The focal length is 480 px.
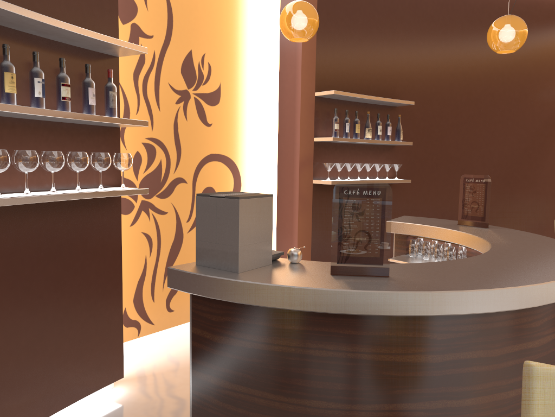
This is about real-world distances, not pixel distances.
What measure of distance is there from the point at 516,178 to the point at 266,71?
369cm

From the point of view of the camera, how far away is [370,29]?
5.22m

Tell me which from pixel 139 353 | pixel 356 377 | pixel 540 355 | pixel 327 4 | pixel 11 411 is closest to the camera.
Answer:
pixel 356 377

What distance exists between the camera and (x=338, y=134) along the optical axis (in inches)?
189

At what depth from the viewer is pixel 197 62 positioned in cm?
457

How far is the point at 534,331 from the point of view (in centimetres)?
214

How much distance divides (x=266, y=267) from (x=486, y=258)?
121 cm

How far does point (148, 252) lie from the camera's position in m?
4.31

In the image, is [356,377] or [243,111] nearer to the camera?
[356,377]

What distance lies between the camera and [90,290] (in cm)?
301

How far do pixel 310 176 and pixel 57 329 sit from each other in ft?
9.28

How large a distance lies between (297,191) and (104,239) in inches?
126

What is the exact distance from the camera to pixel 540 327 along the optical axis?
2.16 meters

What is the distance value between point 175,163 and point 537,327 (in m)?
3.27

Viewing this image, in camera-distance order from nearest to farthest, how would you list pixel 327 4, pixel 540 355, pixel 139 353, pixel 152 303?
pixel 540 355, pixel 139 353, pixel 152 303, pixel 327 4

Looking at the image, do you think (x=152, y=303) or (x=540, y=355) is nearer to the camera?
(x=540, y=355)

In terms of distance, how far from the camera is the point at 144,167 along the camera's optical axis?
4.21 meters

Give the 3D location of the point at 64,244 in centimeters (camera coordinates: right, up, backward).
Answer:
(-125, -21, -282)

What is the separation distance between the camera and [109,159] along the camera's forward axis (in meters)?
2.85

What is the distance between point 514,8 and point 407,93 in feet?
6.68

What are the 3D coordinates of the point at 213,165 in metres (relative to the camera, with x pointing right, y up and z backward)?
(-0.65, 0.43, -4.83)

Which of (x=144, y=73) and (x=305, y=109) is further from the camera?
(x=305, y=109)

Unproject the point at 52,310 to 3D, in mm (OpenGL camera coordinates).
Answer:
(-1296, -585, -2765)
